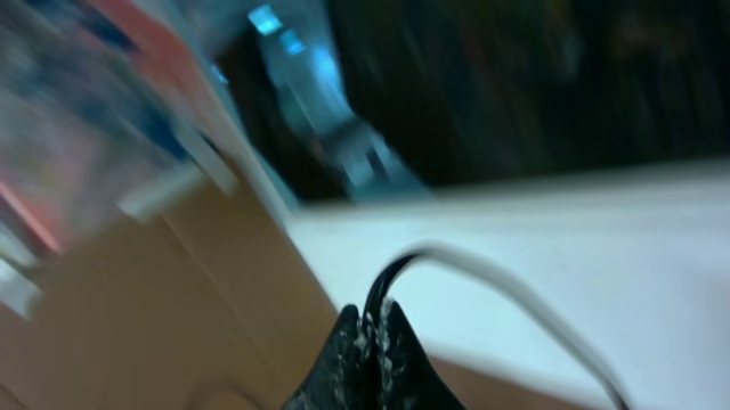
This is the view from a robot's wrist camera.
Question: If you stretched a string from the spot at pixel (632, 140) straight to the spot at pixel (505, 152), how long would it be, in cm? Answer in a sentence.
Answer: A string stretched from the spot at pixel (632, 140) to the spot at pixel (505, 152) would measure 14.1 cm.

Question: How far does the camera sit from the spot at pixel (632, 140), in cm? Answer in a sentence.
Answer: From the viewpoint of this photo, the spot at pixel (632, 140) is 39.3 cm away.

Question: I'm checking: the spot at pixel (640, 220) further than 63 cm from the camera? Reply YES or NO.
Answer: NO

